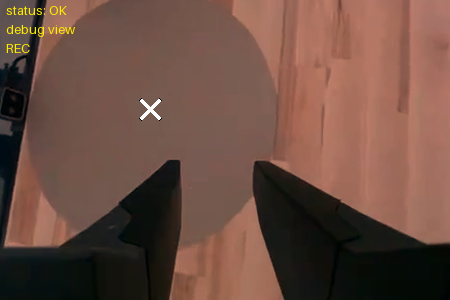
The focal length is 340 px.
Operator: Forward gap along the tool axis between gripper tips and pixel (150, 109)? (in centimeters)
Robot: 35.4 centimetres
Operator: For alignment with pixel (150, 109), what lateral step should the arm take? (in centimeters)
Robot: 6.5 centimetres to the left
